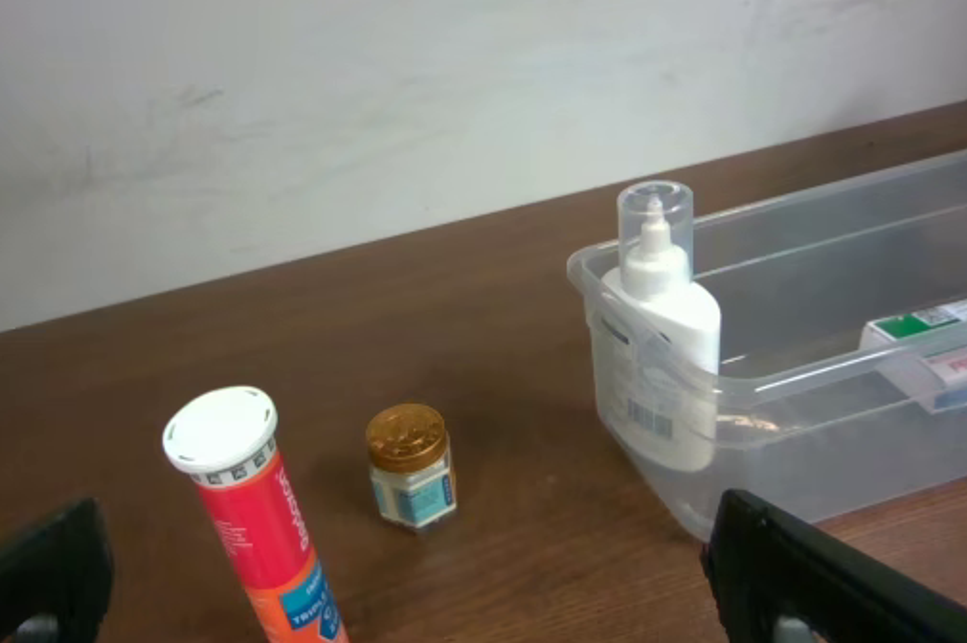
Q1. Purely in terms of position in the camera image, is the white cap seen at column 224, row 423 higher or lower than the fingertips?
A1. higher

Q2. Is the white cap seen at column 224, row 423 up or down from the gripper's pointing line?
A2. down

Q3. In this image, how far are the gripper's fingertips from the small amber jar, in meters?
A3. 0.201 m

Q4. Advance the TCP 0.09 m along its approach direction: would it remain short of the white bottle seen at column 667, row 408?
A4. yes

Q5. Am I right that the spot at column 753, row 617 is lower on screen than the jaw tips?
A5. yes

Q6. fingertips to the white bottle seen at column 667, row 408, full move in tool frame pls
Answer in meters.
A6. 0.107 m right, 0.082 m down, 0.147 m forward

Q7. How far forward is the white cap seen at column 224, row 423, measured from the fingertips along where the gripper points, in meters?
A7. 0.074 m

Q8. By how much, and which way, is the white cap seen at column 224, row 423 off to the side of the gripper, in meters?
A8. 0.054 m left

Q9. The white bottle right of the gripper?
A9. yes

